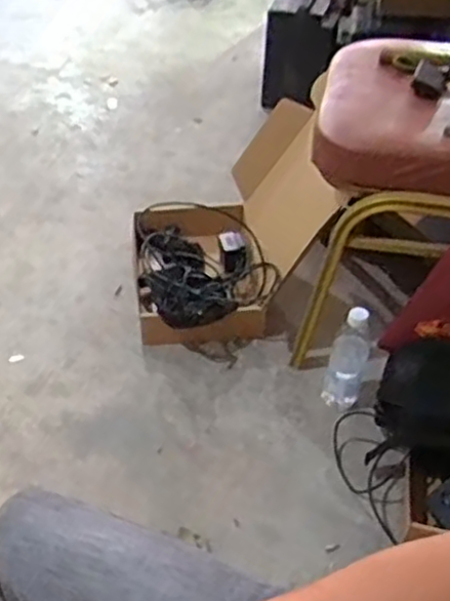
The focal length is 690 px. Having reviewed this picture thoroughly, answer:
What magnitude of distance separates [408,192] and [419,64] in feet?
0.875

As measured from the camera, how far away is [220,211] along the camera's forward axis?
1.540 m

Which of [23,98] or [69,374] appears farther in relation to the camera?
[23,98]

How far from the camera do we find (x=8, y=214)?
1.798 metres

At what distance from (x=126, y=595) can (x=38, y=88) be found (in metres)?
2.078

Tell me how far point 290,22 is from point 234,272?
2.828 feet

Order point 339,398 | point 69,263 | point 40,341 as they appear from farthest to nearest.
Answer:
1. point 69,263
2. point 40,341
3. point 339,398

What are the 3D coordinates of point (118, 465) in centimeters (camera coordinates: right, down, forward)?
(-19.1, 29.5, 120.0)

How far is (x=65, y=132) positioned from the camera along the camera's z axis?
2.133 m

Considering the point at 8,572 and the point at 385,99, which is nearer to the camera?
the point at 8,572

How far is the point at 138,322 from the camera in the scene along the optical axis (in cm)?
148.5

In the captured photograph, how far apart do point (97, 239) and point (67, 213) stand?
158mm

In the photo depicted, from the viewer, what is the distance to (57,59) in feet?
7.936

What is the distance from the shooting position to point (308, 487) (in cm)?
118.8

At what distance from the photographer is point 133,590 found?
52.0cm

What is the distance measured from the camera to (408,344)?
1262 mm

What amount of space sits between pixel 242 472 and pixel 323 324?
498mm

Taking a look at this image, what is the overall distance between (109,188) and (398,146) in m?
0.911

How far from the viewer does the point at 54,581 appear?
0.535 metres

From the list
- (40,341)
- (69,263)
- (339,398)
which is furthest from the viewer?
(69,263)

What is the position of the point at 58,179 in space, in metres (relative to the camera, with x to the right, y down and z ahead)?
(-0.467, -0.332, 1.961)

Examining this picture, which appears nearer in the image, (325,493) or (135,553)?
(135,553)

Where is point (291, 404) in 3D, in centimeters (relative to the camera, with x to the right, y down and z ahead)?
(12.5, 19.8, 130.9)
